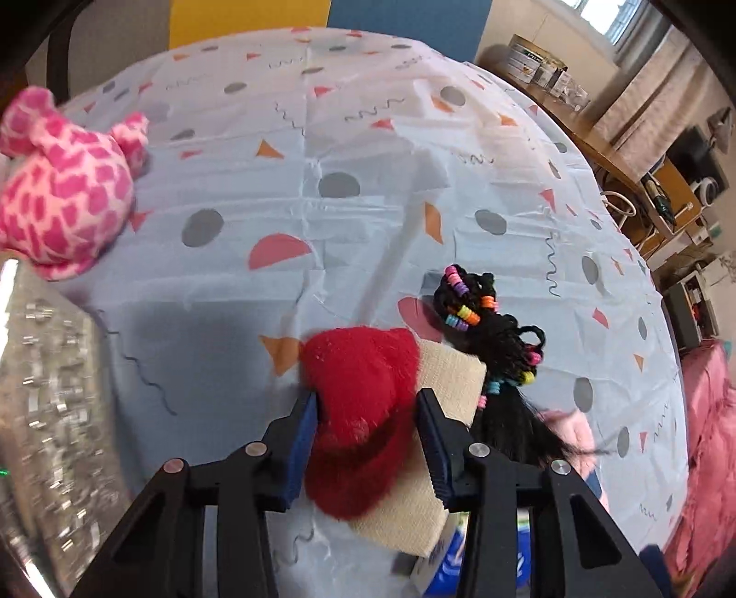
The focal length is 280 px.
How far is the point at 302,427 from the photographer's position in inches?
3.40

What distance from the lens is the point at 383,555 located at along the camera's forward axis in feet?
0.377

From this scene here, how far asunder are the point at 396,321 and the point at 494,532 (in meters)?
0.130

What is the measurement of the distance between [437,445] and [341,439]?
0.038m

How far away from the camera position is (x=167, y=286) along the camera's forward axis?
5.55 inches

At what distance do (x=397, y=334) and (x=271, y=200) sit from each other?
13.2cm

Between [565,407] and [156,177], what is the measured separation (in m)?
0.386

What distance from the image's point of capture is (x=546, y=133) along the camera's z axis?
38.1 cm

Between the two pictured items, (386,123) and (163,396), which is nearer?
(163,396)

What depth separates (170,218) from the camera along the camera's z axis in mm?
157

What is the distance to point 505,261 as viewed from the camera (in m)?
0.204

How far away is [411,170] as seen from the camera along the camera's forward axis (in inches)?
7.73

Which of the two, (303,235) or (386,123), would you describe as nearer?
(303,235)

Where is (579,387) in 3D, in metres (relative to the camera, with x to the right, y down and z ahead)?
(0.179, 0.055, 0.182)

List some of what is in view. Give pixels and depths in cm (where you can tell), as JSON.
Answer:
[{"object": "pink spotted plush toy", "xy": [65, 184]}, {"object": "table", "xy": [322, 152], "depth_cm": 20.7}]

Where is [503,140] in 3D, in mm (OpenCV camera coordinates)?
(150, -197, 235)

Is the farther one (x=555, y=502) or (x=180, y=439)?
(x=180, y=439)

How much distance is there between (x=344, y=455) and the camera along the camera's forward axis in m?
0.102
